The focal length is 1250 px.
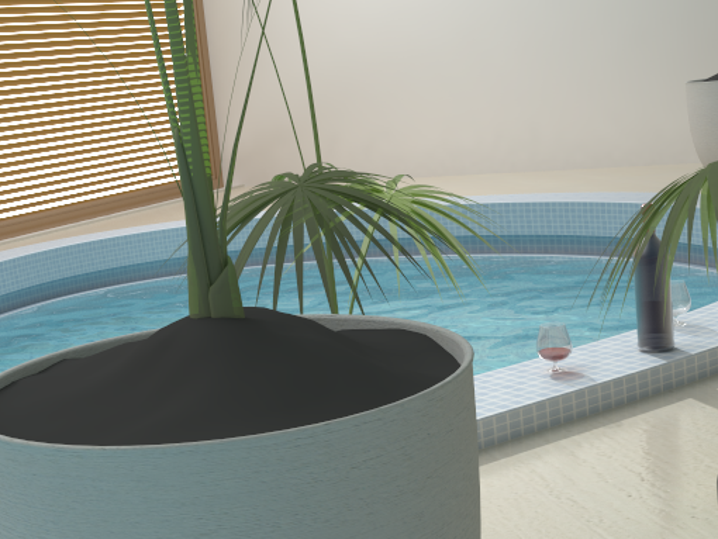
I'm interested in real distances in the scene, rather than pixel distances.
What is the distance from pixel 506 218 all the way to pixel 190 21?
625cm

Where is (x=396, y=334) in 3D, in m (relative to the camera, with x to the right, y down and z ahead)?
(0.05, 0.09, 1.80)

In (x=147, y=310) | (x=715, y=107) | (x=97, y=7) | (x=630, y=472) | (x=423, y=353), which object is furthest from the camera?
(x=97, y=7)

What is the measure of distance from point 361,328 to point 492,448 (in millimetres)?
1494

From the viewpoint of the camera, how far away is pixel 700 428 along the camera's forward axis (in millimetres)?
3302

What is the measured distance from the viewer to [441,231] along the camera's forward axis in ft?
9.22

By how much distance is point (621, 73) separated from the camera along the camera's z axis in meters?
9.73

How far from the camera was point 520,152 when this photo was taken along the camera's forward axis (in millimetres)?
10237

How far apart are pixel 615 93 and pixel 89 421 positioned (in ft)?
28.7

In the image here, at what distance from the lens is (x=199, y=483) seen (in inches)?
51.2

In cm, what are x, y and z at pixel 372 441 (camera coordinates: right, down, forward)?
(1, 19, 136)

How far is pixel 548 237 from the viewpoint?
7766mm

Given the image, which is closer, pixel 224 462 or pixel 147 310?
pixel 224 462

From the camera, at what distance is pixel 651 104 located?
31.7 feet

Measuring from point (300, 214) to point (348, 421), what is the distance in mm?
832

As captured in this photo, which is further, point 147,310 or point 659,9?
point 659,9

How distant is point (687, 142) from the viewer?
960cm

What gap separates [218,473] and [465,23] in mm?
9271

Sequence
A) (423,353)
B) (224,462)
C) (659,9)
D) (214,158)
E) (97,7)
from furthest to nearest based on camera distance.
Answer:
(214,158) > (97,7) > (659,9) > (423,353) > (224,462)

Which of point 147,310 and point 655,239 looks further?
point 147,310

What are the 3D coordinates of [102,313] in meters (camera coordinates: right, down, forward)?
(-1.50, 0.26, 7.20)

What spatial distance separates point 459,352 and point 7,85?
864 centimetres

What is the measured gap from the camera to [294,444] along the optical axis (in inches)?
51.8
